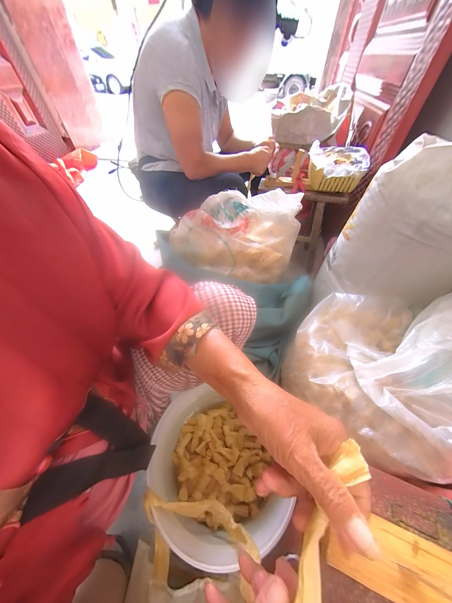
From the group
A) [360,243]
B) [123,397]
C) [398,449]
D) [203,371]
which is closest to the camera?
[203,371]

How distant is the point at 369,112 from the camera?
0.84 meters

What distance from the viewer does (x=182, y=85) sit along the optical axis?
1.798 ft

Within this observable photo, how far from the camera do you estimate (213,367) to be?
0.693ft

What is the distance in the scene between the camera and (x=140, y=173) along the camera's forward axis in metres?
0.82

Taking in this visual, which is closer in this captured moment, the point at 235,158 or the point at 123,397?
the point at 123,397

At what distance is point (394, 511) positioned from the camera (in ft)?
0.63

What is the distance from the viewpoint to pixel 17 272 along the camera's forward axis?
149 mm

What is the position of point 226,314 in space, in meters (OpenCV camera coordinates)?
(0.001, 0.019, 0.296)

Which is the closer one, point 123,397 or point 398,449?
point 123,397

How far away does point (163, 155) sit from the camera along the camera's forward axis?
2.414 feet

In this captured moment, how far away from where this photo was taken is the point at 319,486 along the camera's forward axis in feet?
0.45

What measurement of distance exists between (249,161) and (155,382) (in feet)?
2.63

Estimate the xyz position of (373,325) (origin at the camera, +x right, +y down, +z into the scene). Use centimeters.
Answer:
(37.2, 5.9, 50.6)

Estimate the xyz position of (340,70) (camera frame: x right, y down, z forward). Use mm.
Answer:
(688, -1393, 1215)

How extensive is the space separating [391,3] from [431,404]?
132.1cm

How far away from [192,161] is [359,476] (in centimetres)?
83.3

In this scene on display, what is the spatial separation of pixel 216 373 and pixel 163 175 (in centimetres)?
83.3

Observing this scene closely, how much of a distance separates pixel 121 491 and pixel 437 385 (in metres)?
0.52

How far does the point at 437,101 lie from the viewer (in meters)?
0.63

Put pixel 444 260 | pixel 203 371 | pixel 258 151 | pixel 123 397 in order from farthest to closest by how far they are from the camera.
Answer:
1. pixel 258 151
2. pixel 444 260
3. pixel 123 397
4. pixel 203 371

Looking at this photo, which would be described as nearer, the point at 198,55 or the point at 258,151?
the point at 198,55

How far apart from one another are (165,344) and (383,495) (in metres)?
0.27
